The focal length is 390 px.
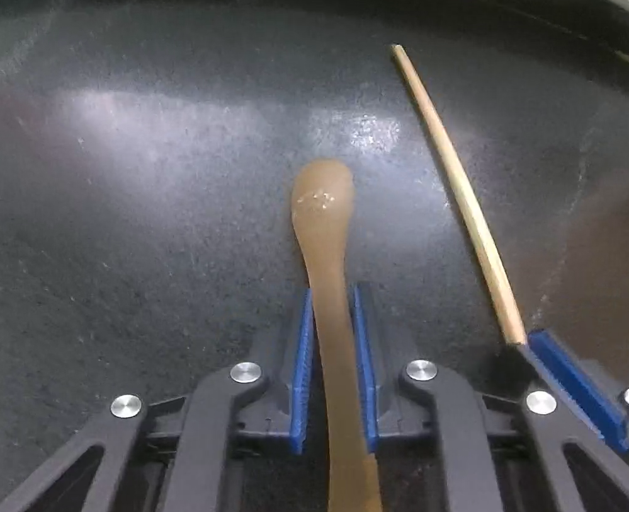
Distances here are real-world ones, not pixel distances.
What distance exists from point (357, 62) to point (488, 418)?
0.16 metres

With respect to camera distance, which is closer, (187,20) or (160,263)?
(160,263)

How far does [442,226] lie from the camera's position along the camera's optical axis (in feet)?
0.48

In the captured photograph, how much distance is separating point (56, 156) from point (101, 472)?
5.57 inches

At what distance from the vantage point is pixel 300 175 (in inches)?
5.64

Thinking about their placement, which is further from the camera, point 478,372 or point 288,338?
point 478,372

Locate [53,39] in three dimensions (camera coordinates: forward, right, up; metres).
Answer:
(0.159, -0.152, 0.117)

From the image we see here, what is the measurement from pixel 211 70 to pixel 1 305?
140 millimetres

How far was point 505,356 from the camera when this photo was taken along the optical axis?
0.13 metres

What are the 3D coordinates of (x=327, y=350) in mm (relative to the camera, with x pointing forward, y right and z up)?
(112, 4, -28)

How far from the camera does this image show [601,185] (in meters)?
0.16

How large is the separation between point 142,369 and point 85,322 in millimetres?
28

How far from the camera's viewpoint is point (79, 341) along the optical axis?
12.2 cm

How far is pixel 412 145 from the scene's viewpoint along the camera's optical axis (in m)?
0.15

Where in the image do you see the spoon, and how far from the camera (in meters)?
(327, 236), 0.131 meters

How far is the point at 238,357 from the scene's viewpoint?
0.415ft

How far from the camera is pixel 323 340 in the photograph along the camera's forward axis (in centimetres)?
11.3

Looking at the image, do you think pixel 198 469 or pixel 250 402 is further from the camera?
pixel 250 402
